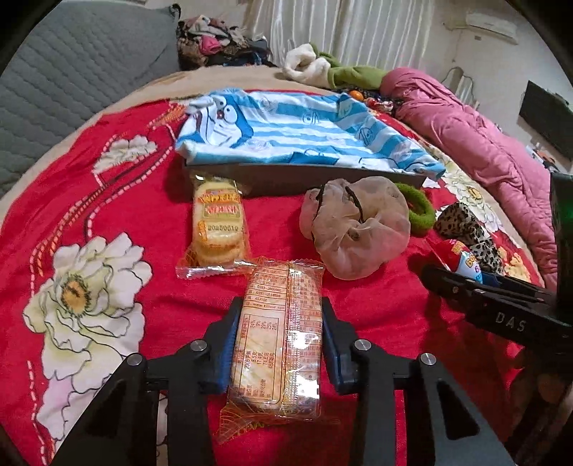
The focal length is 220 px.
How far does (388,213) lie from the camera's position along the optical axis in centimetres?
14.2

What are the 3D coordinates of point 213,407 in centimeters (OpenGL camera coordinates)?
(-3.4, -8.1, -8.5)

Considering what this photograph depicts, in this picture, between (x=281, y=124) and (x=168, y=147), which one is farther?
(x=281, y=124)

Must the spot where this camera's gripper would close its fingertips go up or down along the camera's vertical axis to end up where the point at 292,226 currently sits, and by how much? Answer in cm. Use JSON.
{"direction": "up", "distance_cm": 5.1}

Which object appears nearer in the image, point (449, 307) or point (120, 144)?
point (449, 307)

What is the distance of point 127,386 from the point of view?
0.154 ft

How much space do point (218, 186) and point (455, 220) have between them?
0.815 feet

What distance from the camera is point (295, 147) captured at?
0.943ft

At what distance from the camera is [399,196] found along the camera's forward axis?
147mm

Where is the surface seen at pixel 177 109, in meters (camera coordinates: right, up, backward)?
(-0.208, 0.267, -0.340)

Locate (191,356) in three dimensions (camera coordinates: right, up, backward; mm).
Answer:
(-33, -40, -67)

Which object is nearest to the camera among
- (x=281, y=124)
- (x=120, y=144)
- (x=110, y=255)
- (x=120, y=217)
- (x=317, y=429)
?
(x=317, y=429)

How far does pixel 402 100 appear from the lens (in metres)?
0.609

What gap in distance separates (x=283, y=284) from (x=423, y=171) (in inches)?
10.02

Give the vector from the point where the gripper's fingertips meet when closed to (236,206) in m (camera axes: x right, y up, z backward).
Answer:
(-0.035, 0.064, -0.031)

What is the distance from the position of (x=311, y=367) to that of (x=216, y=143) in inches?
11.39

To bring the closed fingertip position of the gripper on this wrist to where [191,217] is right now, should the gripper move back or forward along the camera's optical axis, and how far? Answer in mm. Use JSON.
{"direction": "forward", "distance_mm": 44}

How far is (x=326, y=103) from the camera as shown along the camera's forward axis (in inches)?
14.17

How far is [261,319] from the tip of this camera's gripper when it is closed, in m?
0.038

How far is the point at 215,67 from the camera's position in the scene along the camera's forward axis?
3.566 ft

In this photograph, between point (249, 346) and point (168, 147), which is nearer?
point (249, 346)

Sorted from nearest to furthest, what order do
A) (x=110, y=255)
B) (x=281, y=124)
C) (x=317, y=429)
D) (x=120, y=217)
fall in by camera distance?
(x=317, y=429), (x=110, y=255), (x=120, y=217), (x=281, y=124)

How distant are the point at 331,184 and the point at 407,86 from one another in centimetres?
82.9

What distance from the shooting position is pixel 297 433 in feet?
0.265

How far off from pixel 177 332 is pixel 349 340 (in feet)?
0.303

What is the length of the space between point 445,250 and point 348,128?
1.032 feet

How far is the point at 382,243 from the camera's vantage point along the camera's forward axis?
13.6 centimetres
